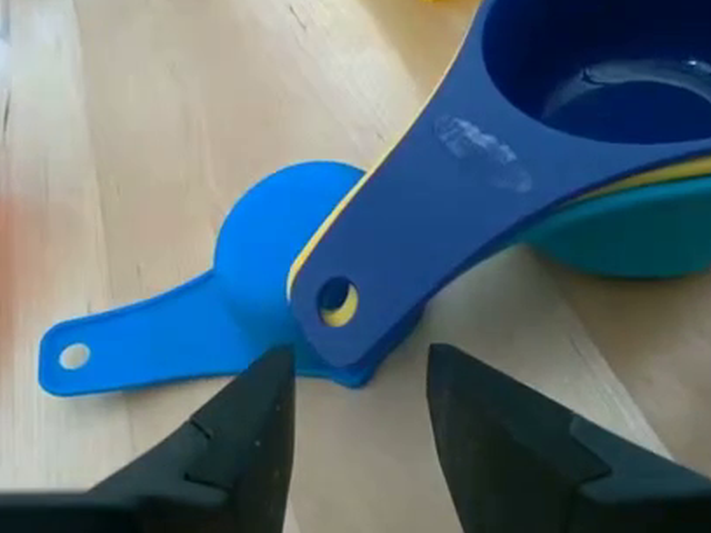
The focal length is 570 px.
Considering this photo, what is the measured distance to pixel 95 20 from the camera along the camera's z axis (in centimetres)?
31.7

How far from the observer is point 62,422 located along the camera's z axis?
18.8cm

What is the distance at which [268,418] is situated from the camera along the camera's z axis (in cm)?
7.2

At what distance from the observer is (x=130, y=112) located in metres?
0.26

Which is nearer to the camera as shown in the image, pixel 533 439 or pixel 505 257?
pixel 533 439

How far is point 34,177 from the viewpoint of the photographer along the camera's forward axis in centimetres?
26.1

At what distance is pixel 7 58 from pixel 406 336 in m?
0.31

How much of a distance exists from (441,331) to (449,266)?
1.97 inches

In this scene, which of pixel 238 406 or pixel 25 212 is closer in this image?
pixel 238 406

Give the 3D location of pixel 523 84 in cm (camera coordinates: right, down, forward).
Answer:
(4.6, -5.0, 16.2)

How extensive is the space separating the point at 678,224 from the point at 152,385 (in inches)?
6.17

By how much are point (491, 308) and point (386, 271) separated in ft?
0.17

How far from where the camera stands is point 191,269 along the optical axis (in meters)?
0.20

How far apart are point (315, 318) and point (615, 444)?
0.08 metres

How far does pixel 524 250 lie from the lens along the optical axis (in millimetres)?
172

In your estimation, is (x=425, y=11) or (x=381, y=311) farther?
(x=425, y=11)

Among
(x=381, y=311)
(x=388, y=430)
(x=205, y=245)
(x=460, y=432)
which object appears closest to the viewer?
(x=460, y=432)

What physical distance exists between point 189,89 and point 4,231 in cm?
10.7

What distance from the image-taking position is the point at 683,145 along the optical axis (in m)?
0.11

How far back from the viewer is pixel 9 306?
0.22m

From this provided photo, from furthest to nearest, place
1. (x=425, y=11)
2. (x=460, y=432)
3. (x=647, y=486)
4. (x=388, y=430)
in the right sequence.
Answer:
1. (x=425, y=11)
2. (x=388, y=430)
3. (x=460, y=432)
4. (x=647, y=486)

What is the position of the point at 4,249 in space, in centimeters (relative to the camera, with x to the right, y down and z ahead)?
(-15.7, -0.8, 24.3)

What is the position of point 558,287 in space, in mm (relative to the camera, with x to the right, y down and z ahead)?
(56, 6, 164)
